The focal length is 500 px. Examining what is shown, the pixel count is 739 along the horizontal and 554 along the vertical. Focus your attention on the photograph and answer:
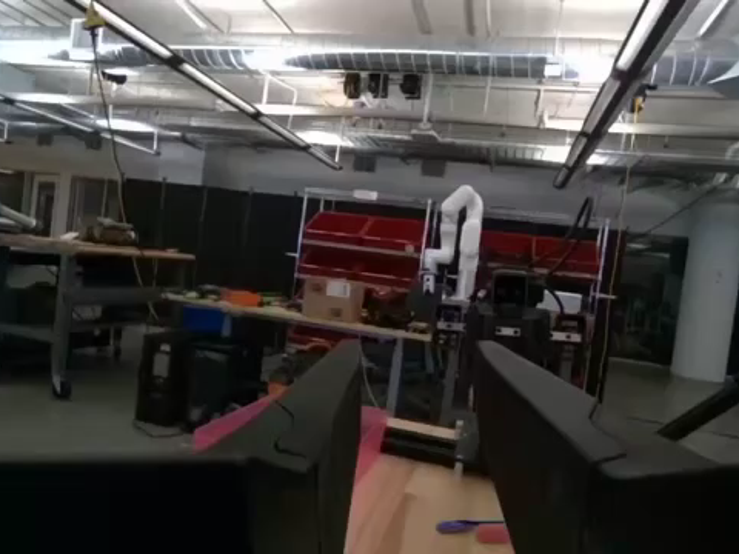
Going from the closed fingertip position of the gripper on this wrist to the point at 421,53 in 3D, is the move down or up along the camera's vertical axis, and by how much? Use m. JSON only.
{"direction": "up", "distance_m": 1.536}

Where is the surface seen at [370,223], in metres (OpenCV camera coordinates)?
(0.008, -0.430, 4.056)

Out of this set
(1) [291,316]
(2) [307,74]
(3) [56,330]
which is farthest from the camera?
(2) [307,74]

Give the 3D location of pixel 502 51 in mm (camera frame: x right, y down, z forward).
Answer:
(882, -1493, 3274)

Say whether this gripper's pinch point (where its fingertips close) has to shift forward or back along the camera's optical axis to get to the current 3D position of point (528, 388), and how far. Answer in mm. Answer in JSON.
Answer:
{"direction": "back", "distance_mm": 28}

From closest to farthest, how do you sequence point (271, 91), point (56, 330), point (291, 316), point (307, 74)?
point (291, 316) < point (56, 330) < point (307, 74) < point (271, 91)

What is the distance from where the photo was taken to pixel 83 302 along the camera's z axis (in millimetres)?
3460

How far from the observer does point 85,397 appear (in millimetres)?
3281

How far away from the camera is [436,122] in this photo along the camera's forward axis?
4.546 meters

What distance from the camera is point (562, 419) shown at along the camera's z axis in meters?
0.070

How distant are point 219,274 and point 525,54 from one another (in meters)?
2.944

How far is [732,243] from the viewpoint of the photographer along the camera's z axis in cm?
455.1

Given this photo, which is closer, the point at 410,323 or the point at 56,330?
the point at 410,323

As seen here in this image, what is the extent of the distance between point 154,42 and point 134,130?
1.876m

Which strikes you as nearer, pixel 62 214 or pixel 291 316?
pixel 291 316

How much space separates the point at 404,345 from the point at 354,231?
53.30 inches

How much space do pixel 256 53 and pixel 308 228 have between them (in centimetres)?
135.6

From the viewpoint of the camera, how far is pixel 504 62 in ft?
10.921

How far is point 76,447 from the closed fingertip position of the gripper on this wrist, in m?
2.991

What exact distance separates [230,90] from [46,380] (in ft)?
8.631

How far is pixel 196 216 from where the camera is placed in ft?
14.603

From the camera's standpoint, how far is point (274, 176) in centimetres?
491.7

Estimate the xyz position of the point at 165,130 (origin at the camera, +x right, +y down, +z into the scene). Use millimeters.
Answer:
(-1975, -1425, 4879)

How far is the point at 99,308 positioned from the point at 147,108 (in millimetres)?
2170

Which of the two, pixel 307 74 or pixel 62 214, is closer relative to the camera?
pixel 307 74

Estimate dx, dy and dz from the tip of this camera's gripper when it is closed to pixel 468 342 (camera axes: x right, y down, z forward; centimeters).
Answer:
(10.8, 6.0, 49.7)

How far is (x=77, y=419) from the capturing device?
291.4 centimetres
